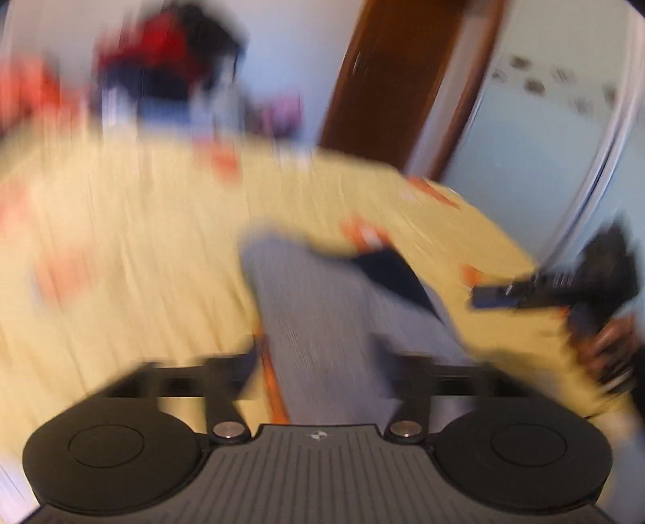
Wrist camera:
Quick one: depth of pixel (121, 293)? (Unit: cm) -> approximately 26.0 centimetres
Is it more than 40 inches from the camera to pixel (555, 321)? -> no
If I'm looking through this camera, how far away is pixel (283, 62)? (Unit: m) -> approximately 1.867 metres
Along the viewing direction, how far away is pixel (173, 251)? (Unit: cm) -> approximately 33.5 centimetres
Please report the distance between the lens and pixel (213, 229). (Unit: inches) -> approximately 15.4 inches
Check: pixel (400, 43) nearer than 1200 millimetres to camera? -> no
